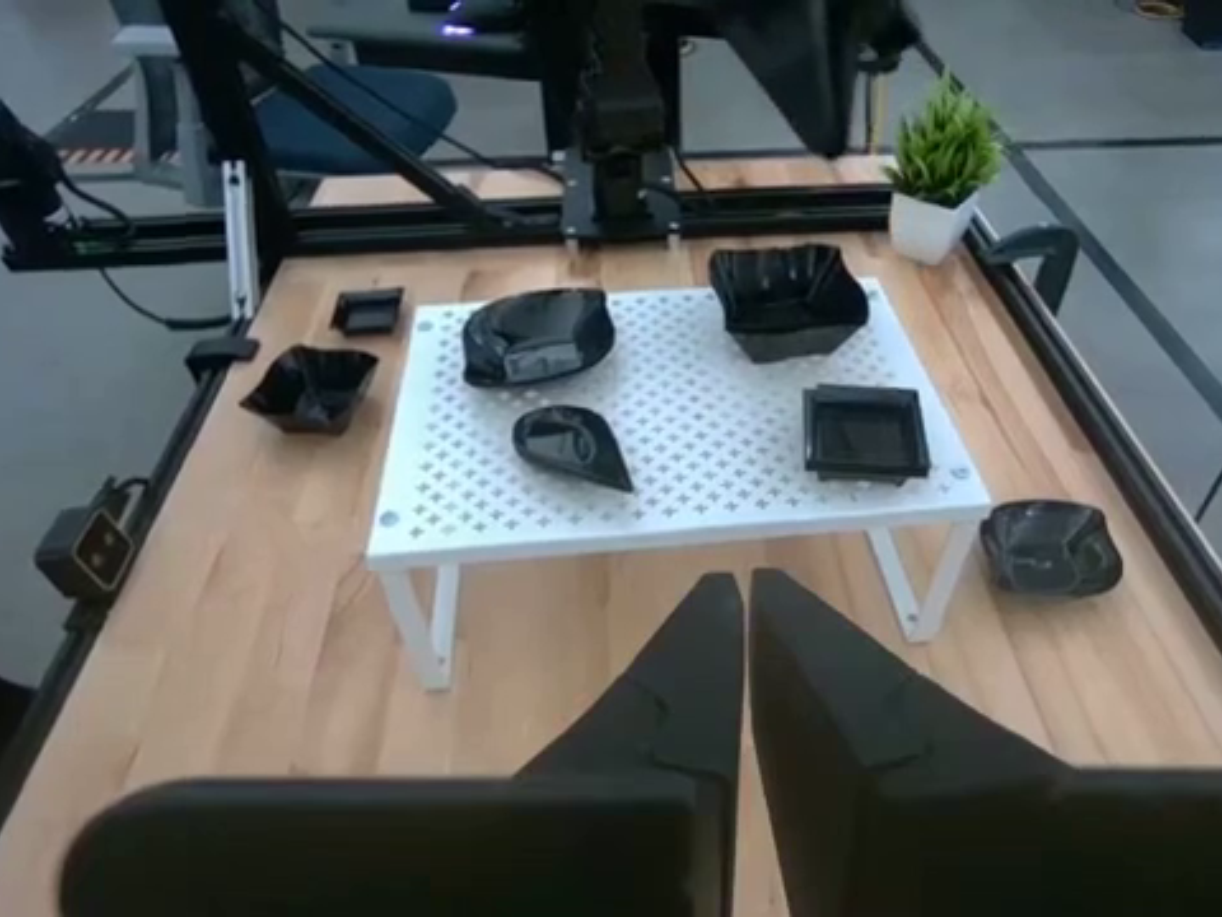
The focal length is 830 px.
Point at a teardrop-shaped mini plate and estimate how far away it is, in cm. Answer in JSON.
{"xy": [563, 441], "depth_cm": 42.8}
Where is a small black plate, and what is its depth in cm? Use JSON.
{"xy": [864, 421], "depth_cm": 44.6}
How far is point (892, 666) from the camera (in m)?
0.07
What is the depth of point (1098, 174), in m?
2.83
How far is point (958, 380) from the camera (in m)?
0.71
